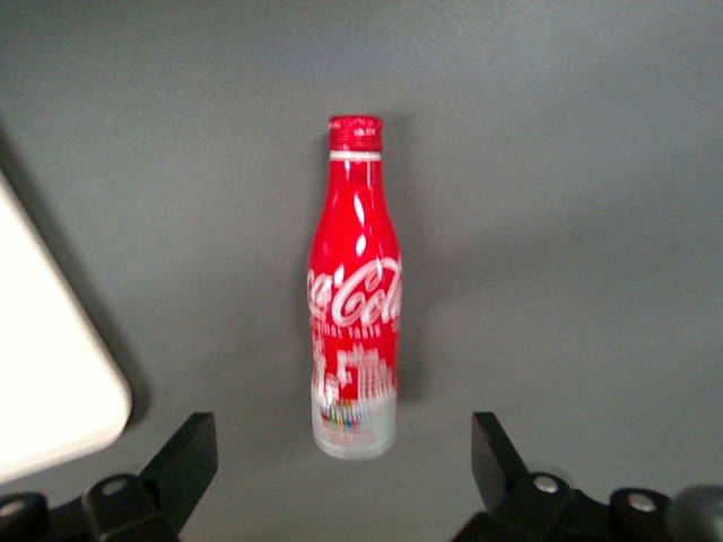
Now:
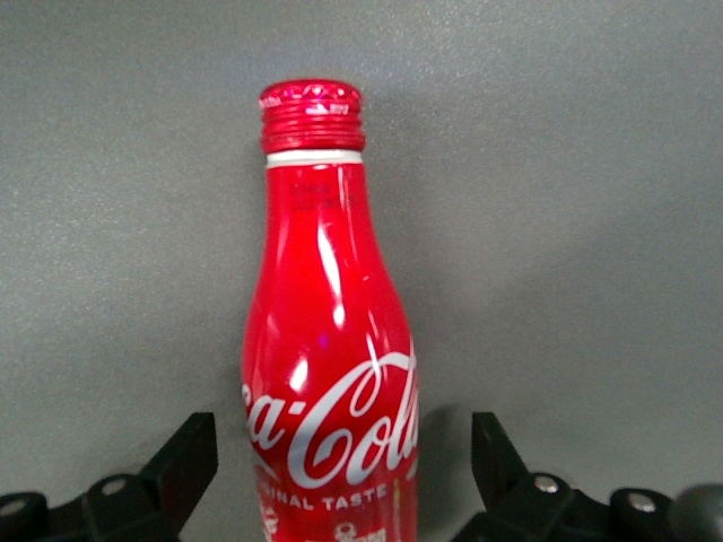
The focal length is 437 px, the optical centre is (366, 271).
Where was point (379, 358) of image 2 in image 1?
[381, 262]
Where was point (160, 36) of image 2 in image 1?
[267, 74]
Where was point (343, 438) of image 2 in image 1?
[361, 301]
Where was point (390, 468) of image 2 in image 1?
[384, 322]
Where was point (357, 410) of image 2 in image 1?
[369, 288]
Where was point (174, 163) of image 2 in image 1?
[270, 148]
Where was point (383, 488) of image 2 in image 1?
[379, 331]
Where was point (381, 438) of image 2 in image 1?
[380, 305]
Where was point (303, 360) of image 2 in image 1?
[342, 262]
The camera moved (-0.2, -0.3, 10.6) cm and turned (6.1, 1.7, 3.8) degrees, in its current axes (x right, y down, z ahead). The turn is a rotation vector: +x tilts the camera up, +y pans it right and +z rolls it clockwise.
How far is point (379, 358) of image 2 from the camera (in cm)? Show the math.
Same point in image 1: (381, 262)
Lens distortion: small
With the camera's turn undone = (381, 262) rotated by (-6.1, -1.7, -3.8) degrees = (369, 308)
Shift in y = 308 − 358 = -50 px
Pixels from centre = 308 − 271 = 37 px
Depth = (focal length × move down − pixels from centre × move ahead) / shift = (437 × (-0.3) − 37 × 10.6) / (-50) = (-131.1 − 392.2) / (-50) = -523.3 / (-50) = 10.5 cm
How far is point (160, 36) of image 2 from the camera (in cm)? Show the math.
Same point in image 1: (267, 74)
Lens distortion: small
With the camera's turn undone = (267, 74) rotated by (-6.1, -1.7, -3.8) degrees = (247, 133)
Shift in y = 133 − 36 = 97 px
Pixels from centre = 133 − 271 = -138 px
Depth = (focal length × move down − pixels from centre × move ahead) / shift = (437 × (-0.3) − (-138) × 10.6) / 97 = (-131.1 − (-1462.8)) / 97 = 1331.7 / 97 = 13.7 cm
